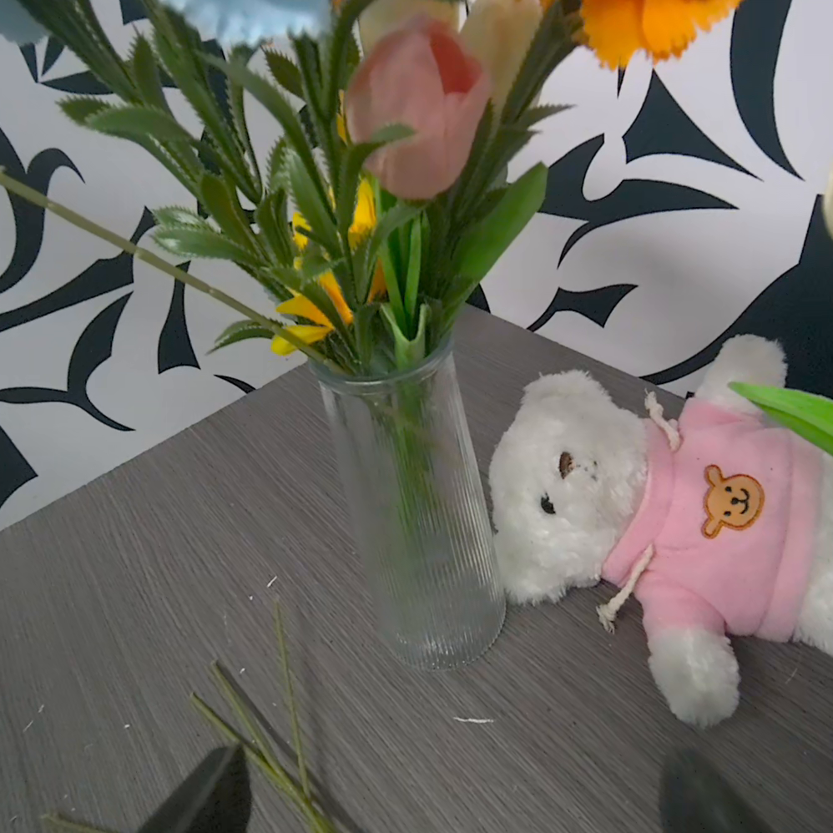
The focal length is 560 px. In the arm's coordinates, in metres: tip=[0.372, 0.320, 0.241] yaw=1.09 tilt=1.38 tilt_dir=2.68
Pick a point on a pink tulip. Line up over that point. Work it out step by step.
Pink tulip: at (419, 108)
Spot straight below the gripper: below the image
Gap right in the image ≈ -0.006 m
Gap up in the image ≈ 0.113 m
Image right, in the arm's axes = (cos(yaw), sin(yaw)) = (cos(1.09), sin(1.09)) = (0.462, 0.887)
Image up, in the arm's axes = (-sin(yaw), cos(yaw)) = (-0.887, 0.462)
Move = gap right · image right + gap up · image up = -0.006 · (0.462, 0.887) + 0.113 · (-0.887, 0.462) = (-0.103, 0.047) m
Target = tip + move = (0.372, 0.320) + (-0.103, 0.047) = (0.269, 0.367) m
Distance to move = √((-0.103)² + 0.047²) = 0.113 m
Lined up before moving (within 0.02 m)? 0.113 ≥ 0.02, so no
